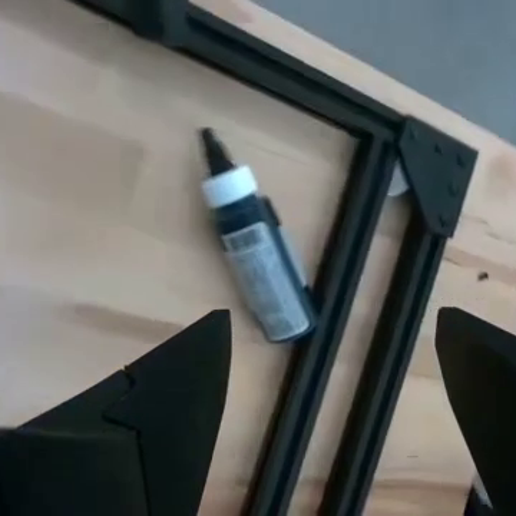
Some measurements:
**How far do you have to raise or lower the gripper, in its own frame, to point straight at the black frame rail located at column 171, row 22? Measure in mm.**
The gripper's vertical error to the black frame rail located at column 171, row 22, expressed in its own frame, is 82 millimetres up.

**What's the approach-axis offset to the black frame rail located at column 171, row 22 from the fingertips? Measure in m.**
Something like 0.15 metres.

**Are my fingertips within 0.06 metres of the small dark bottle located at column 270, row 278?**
no

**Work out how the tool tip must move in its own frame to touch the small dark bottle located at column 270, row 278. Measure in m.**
Shift 0.03 metres left, 0.04 metres down and 0.13 metres forward.

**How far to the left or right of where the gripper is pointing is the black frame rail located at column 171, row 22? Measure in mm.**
Just about 74 millimetres left.

